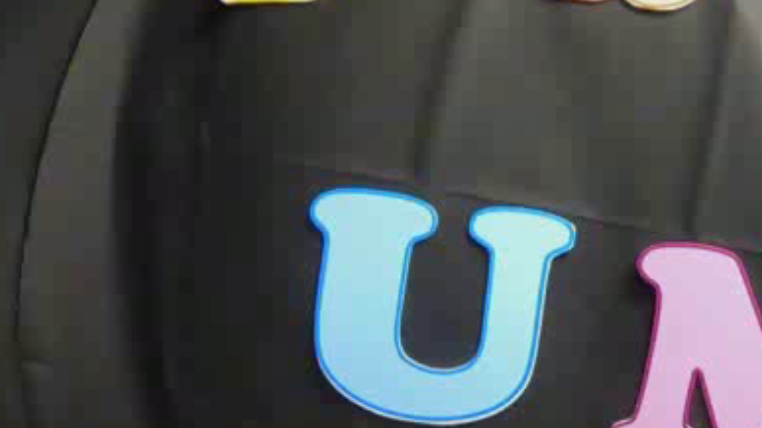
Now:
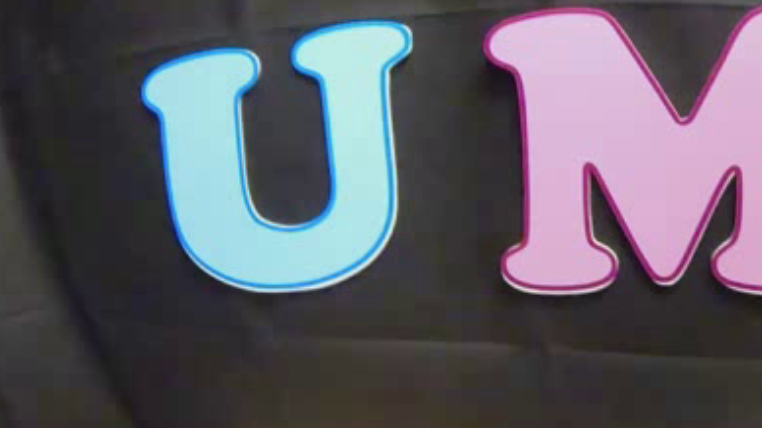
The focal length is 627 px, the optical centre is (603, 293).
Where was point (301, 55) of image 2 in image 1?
[478, 225]
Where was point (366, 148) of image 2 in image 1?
[518, 319]
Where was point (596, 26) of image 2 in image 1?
[725, 265]
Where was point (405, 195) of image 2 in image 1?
[541, 364]
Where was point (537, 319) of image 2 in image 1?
out of view
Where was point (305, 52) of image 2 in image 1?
[482, 223]
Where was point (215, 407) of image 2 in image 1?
out of view
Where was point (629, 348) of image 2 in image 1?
out of view
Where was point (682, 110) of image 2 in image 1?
out of view
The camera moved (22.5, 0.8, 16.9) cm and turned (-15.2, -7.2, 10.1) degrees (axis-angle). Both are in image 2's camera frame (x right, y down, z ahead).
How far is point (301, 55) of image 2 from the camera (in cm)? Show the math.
Match in image 1: (478, 225)
Lens distortion: too large to triangulate
Estimated depth ~ 57.0 cm
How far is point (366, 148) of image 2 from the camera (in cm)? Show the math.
Match in image 1: (518, 319)
Lens distortion: too large to triangulate
Estimated depth ~ 59.5 cm
